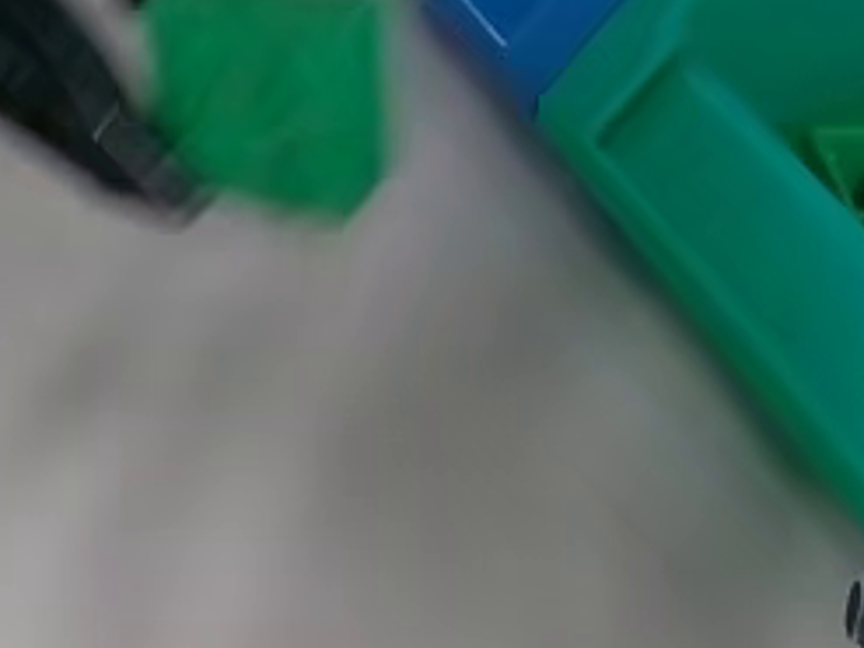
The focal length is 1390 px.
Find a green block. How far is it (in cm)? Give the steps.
Location: (267, 61)
Edges: (154, 82), (381, 75)
Size in the image = √((381 - 154)² + (82 - 75)²) = 227 px
Actual size ≈ 3.4 cm
Depth = focal length × actual size / size in the image = 1390 × 3.4 / 227 = 20.8 cm
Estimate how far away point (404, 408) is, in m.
0.241
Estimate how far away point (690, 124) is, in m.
0.225
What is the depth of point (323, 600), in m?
0.219
